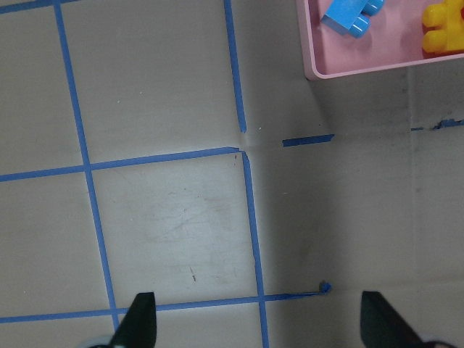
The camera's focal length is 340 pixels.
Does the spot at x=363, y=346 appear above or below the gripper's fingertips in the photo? below
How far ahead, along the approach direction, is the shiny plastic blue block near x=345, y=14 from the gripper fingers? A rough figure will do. 29 cm
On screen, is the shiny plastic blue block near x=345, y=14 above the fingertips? yes
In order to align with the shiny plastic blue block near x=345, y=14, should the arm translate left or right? right
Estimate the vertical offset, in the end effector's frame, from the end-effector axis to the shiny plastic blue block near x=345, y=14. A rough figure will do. up 23 cm
